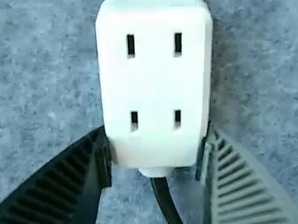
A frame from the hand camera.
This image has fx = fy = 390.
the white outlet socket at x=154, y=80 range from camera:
4 inches.
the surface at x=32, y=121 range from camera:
5 inches.
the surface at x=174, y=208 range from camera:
6 inches.
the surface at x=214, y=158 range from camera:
4 inches.
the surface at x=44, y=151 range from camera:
6 inches.
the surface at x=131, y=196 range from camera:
6 inches.
